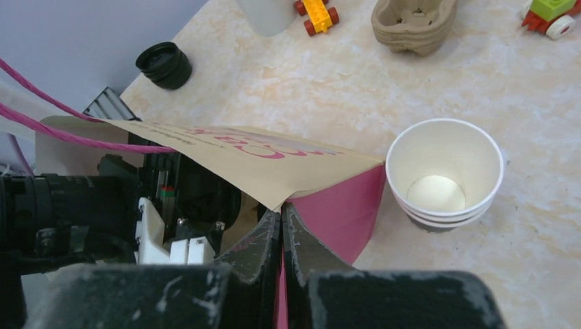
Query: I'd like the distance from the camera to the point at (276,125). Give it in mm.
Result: The distance from the camera to the point at (276,125) is 505 mm.
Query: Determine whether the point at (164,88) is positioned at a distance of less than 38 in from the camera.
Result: yep
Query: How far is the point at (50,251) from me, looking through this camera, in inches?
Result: In camera coordinates, the point at (50,251) has a depth of 6 in.
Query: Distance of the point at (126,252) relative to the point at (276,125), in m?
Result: As the crow flies, the point at (276,125) to the point at (126,252) is 0.36 m.
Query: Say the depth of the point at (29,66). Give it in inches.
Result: Looking through the camera, the point at (29,66) is about 24 in away.
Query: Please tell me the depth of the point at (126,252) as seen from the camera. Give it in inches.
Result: The distance from the camera to the point at (126,252) is 7 in.
